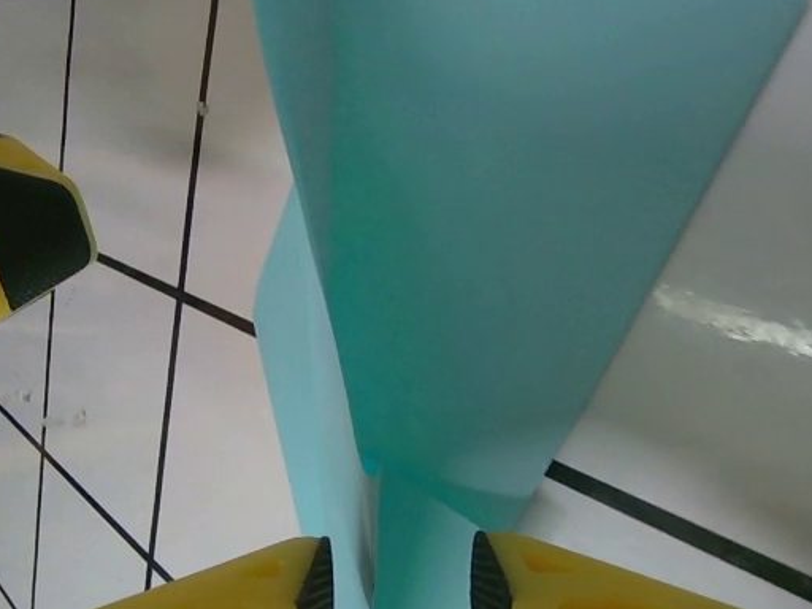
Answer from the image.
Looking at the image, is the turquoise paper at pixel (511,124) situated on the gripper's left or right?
right
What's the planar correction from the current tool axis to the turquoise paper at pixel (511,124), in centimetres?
right 2.1 cm, up 5.5 cm
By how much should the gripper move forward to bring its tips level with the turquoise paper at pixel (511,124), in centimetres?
5.7 cm
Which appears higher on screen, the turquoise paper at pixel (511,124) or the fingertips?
the turquoise paper at pixel (511,124)
